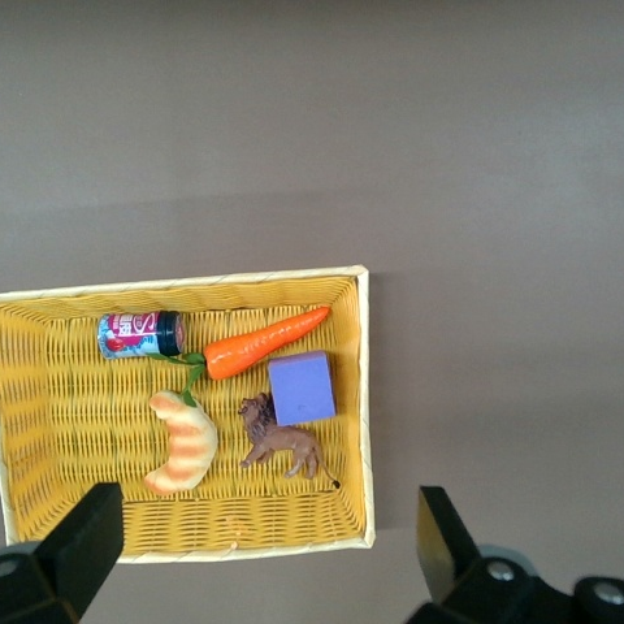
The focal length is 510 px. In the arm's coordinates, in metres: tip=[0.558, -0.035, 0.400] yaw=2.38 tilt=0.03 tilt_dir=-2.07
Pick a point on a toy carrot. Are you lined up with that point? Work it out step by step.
Toy carrot: pixel (229, 356)
Spot straight below the gripper: (298, 339)
Offset right in the image ≈ -0.072 m
Offset up in the image ≈ -0.015 m
Image right, in the arm's axes = (cos(yaw), sin(yaw)) = (cos(2.38), sin(2.38)) = (-0.724, 0.690)
Image up, in the arm's axes = (-sin(yaw), cos(yaw)) = (-0.690, -0.724)
Move = offset right × image right + offset up × image up = -0.072 × (-0.724, 0.690) + (-0.015) × (-0.690, -0.724) = (0.062, -0.039) m
Target = tip + move = (0.558, -0.035) + (0.062, -0.039) = (0.620, -0.074) m
Distance to move = √(0.062² + (-0.039)²) = 0.073 m
Lined up (within 0.02 m)? 0.073 ≥ 0.02, so no
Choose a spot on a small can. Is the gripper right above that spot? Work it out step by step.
Small can: pixel (154, 332)
Spot straight below the gripper: (298, 339)
Offset right in the image ≈ -0.145 m
Offset up in the image ≈ 0.013 m
Image right, in the arm's axes = (cos(yaw), sin(yaw)) = (cos(2.38), sin(2.38)) = (-0.724, 0.690)
Image up, in the arm's axes = (-sin(yaw), cos(yaw)) = (-0.690, -0.724)
Move = offset right × image right + offset up × image up = -0.145 × (-0.724, 0.690) + 0.013 × (-0.690, -0.724) = (0.096, -0.109) m
Target = tip + move = (0.558, -0.035) + (0.096, -0.109) = (0.654, -0.144) m
Distance to move = √(0.096² + (-0.109)²) = 0.145 m
Lined up (within 0.02 m)? 0.145 ≥ 0.02, so no
